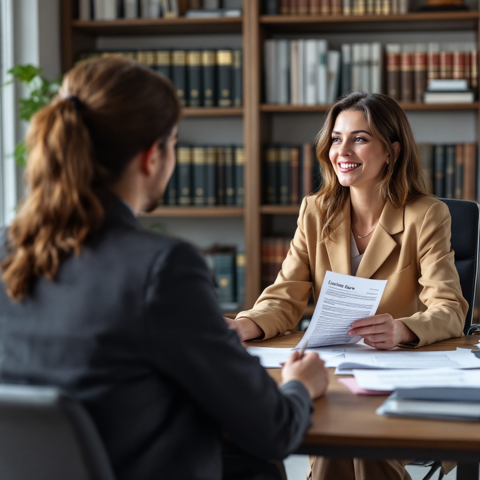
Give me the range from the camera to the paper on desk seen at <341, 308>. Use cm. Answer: 249.0cm
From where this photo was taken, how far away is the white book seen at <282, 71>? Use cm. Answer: 436.5cm
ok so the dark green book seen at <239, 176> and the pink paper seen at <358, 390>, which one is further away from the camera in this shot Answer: The dark green book
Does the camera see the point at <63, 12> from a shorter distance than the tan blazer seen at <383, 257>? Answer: No
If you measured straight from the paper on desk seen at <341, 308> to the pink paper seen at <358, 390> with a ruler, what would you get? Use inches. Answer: 12.9in
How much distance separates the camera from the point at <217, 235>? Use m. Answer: 4.799m
